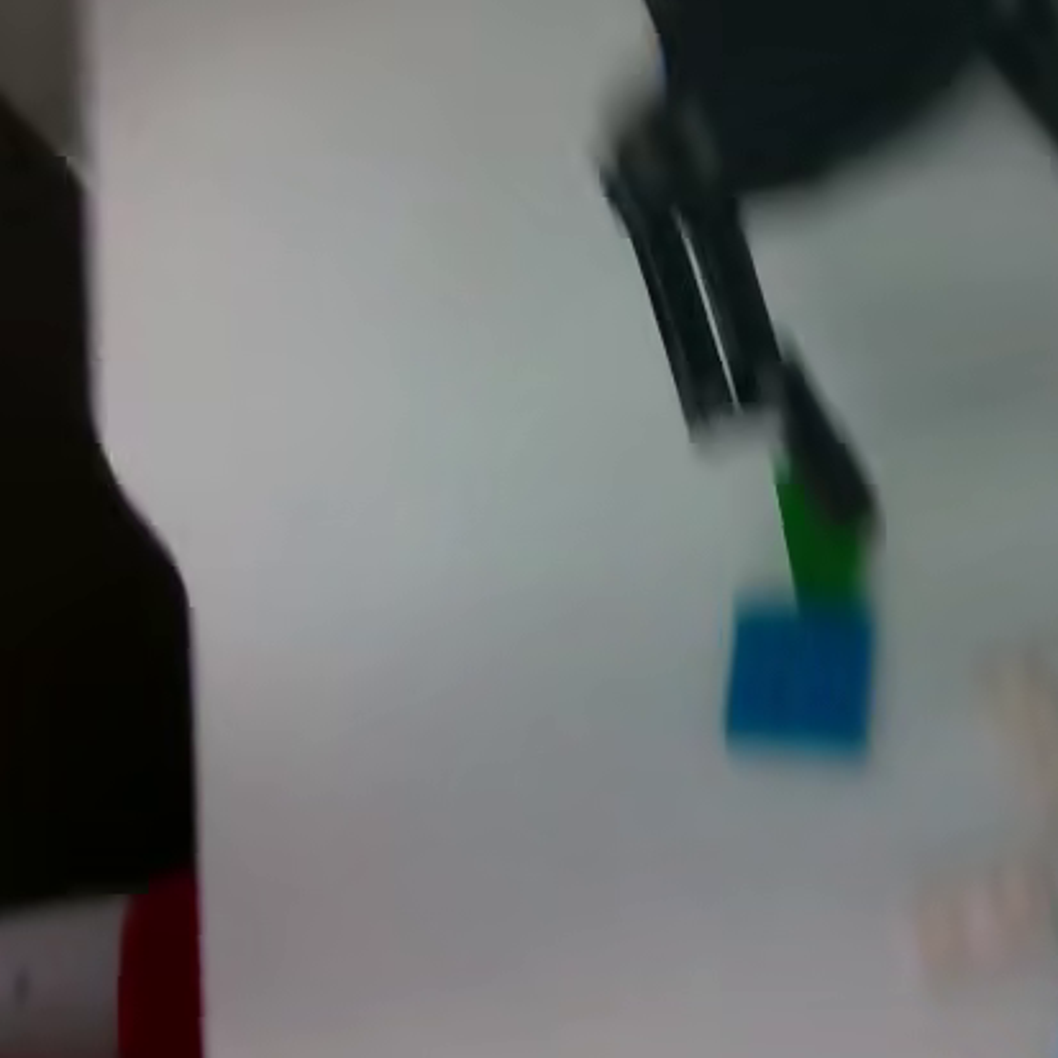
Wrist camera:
Input: Before I do anything, I need to know how wide the blue block at pixel (800, 685) is.
(A) 5.6 centimetres
(B) 1.6 centimetres
(C) 0.8 centimetres
(D) 3.0 centimetres
Output: (D) 3.0 centimetres
